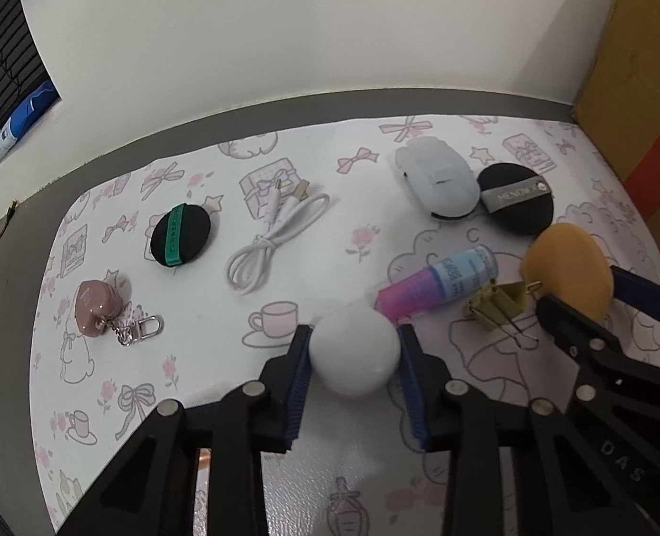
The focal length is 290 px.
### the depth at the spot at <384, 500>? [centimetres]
It's 9.6 centimetres away.

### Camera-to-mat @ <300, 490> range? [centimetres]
Roughly 10.1 centimetres from the viewpoint.

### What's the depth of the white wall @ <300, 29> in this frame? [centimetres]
Roughly 16.6 centimetres from the viewpoint.

